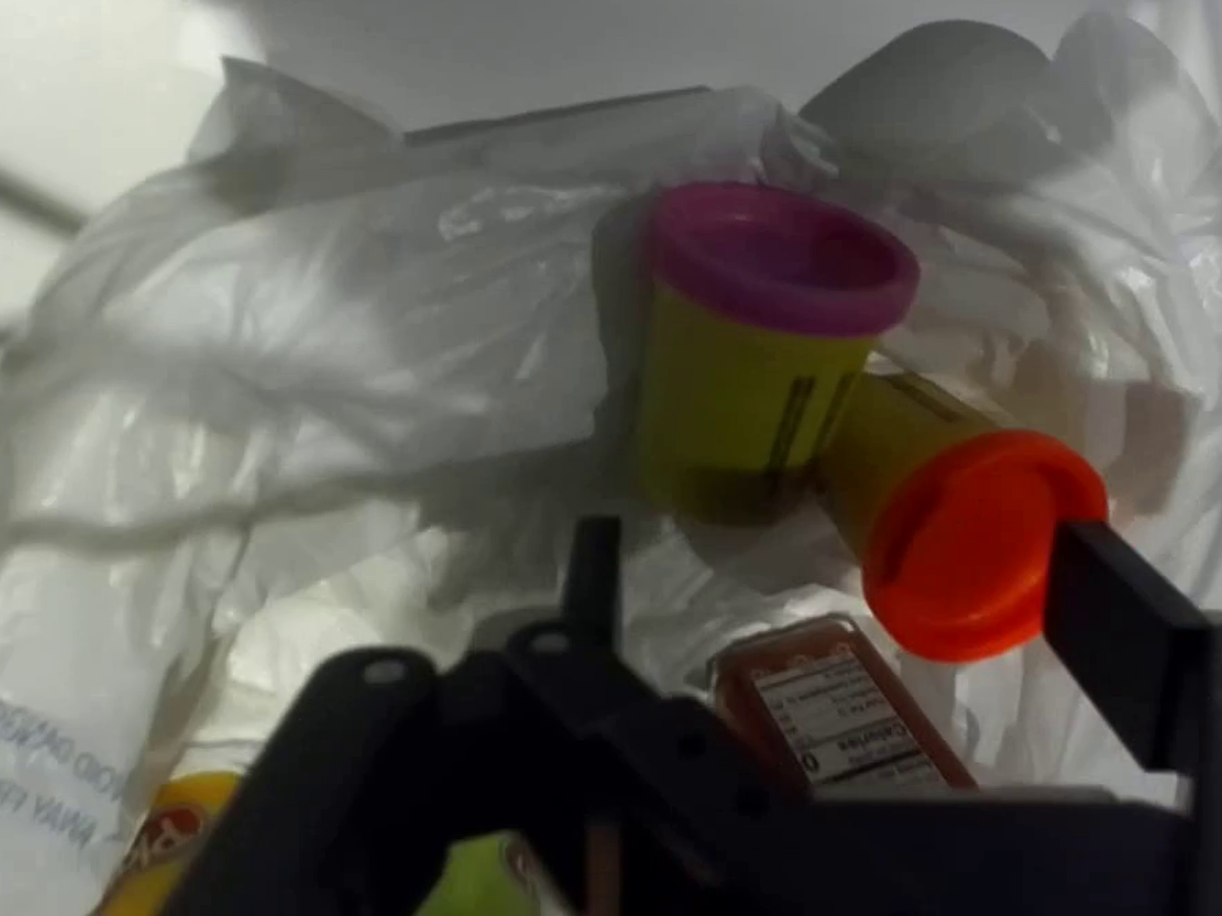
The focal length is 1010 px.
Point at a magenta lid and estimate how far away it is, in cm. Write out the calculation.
Pixel: (756, 248)
Edges: (649, 228), (913, 294)
Apparent span = √((913 − 649)² + (294 − 228)²) = 272 px
Real span ≈ 4.9 cm
Depth = focal length × real span / apparent span = 1010 × 4.9 / 272 = 18.2 cm
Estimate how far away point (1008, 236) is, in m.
0.217
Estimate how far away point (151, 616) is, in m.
0.170
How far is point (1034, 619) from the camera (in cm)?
20.9
